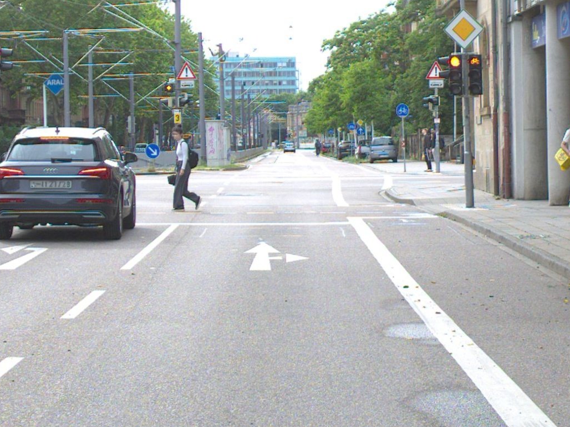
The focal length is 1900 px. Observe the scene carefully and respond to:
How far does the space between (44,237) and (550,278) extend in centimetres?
929

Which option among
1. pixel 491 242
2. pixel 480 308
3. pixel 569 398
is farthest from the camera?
pixel 491 242

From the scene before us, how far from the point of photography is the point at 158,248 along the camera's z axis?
24744mm

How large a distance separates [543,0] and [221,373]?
26.8 metres

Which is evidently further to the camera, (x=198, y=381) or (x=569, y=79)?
(x=569, y=79)

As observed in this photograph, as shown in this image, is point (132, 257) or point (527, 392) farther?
point (132, 257)

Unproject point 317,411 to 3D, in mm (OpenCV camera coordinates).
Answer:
(183, 1088, 10509)

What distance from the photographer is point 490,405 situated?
1071 cm

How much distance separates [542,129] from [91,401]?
30.1 m

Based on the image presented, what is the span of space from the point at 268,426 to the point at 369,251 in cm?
1457

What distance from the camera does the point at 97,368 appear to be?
491 inches

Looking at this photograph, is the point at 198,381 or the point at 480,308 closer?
the point at 198,381

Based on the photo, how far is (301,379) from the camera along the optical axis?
38.9ft

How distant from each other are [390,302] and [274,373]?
541cm

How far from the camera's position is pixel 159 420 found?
1021cm

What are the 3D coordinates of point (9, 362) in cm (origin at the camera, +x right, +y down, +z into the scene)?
(-184, 99, 1276)

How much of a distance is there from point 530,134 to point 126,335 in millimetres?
26795

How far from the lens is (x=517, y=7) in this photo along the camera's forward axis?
4068 centimetres

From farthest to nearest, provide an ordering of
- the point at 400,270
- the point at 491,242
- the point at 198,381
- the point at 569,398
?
1. the point at 491,242
2. the point at 400,270
3. the point at 198,381
4. the point at 569,398

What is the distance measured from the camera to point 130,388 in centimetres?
1144

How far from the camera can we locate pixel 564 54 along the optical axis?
36.3 meters

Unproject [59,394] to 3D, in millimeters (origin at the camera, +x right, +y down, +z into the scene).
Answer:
(-1324, 1057, 11202)

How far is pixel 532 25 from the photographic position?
40090 millimetres
